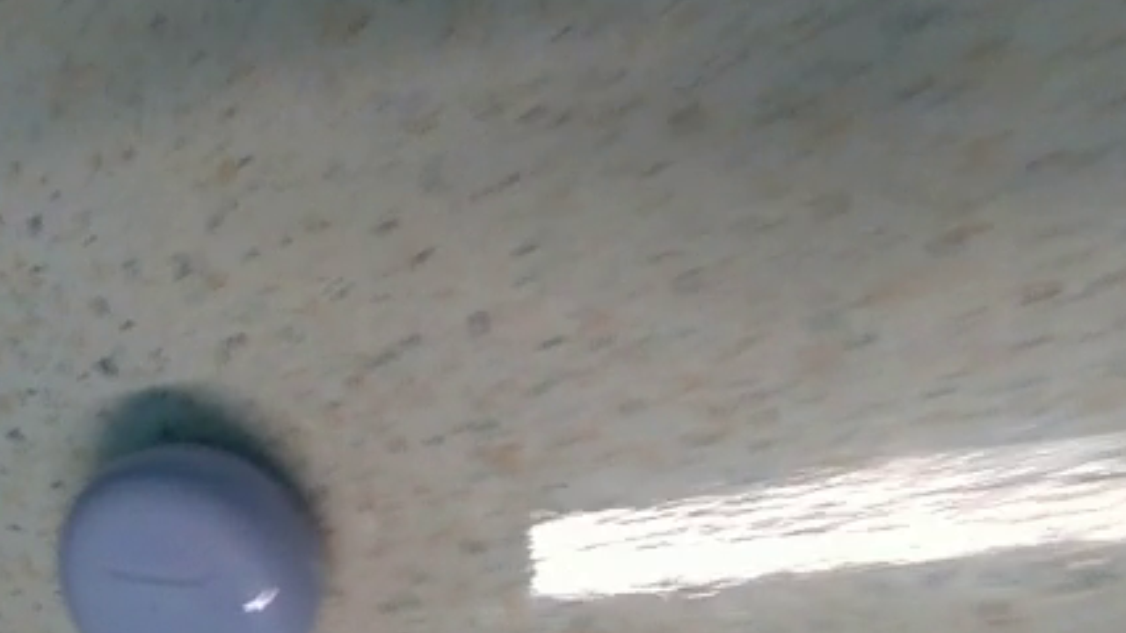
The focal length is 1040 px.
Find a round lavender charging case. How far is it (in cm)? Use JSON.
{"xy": [188, 571], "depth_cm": 17.5}
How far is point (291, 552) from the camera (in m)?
0.180
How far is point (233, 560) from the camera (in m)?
0.175
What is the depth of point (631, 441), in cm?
17.1
